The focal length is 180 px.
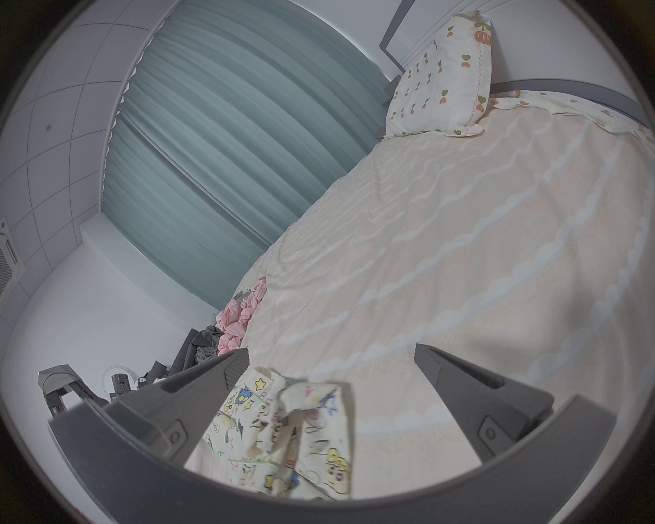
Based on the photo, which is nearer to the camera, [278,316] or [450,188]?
[450,188]

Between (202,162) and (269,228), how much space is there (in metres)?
0.87

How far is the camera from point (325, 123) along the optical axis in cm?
106.2

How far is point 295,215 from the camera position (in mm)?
1488

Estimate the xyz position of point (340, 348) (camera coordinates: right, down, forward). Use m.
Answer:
(0.017, 0.113, 0.220)

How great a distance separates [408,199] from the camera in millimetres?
316

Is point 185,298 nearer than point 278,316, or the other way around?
point 278,316

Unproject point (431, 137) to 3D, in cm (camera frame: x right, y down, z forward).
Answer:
(30.6, -36.8, 40.6)

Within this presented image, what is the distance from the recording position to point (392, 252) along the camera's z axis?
0.26m

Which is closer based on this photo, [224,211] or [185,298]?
[224,211]

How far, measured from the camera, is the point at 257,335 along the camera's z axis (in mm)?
456

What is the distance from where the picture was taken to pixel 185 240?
5.451 feet

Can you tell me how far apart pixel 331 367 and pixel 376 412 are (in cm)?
8.7

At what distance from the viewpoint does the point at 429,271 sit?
19.0 centimetres

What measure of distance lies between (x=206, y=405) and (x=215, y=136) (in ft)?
5.67

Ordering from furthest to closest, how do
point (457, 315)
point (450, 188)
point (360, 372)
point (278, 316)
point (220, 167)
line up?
point (220, 167), point (278, 316), point (450, 188), point (360, 372), point (457, 315)

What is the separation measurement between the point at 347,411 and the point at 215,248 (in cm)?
200.7

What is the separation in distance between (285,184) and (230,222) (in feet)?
2.21

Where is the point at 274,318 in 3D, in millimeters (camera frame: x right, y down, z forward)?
(-135, 144, 435)

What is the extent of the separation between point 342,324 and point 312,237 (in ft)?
1.45

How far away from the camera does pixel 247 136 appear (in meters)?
1.11

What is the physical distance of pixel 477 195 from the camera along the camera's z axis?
0.19 metres

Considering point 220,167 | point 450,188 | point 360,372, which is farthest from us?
point 220,167
